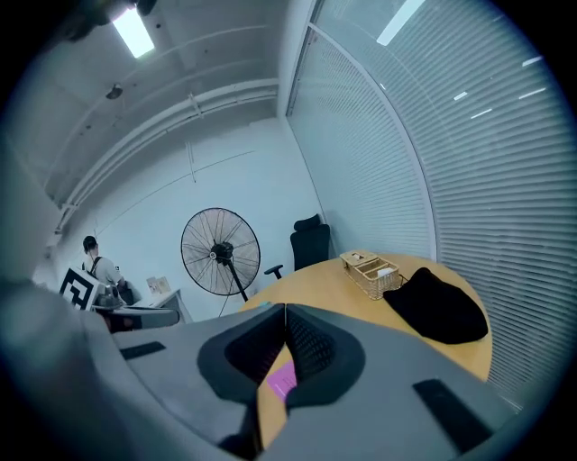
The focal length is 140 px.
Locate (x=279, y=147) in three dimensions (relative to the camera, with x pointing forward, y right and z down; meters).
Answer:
(1.559, -0.138, -1.135)

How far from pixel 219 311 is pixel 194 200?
1.44 metres

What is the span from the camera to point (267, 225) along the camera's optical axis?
5.213 feet

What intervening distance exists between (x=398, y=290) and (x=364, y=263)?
17.1 cm

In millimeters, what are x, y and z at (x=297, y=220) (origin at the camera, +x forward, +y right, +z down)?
(1632, 88, -187)

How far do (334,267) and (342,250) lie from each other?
604 millimetres

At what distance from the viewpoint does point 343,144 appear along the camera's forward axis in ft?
2.49

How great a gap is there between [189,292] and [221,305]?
453 mm

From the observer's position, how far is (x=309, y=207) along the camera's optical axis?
5.321 feet

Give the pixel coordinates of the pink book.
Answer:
(281, 382)

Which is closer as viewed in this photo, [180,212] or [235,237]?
[235,237]

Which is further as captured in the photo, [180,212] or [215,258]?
[180,212]

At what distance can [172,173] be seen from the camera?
4.492ft

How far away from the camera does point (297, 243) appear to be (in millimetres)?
1566

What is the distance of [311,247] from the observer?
1451mm

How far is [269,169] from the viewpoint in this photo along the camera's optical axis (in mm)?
1555

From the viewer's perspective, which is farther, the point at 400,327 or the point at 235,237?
the point at 235,237

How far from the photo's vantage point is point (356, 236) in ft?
3.31
